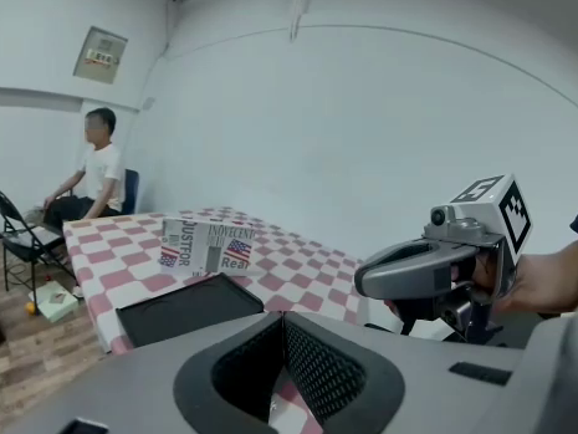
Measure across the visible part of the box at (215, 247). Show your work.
Real span ≈ 24.9 cm
Endpoints: (162, 245), (252, 249)
Span in pixels = √((252 - 162)² + (249 - 245)²) = 90 px
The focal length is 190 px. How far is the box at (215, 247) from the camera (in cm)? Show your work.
Distance from the camera = focal length · real span / span in pixels = 190 · 24.9 / 90 = 52.6 cm
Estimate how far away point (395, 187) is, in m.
0.884
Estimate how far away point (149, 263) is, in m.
0.489
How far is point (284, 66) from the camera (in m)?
1.066
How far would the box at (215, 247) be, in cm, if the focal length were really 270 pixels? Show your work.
Distance from the camera = focal length · real span / span in pixels = 270 · 24.9 / 90 = 74.7 cm
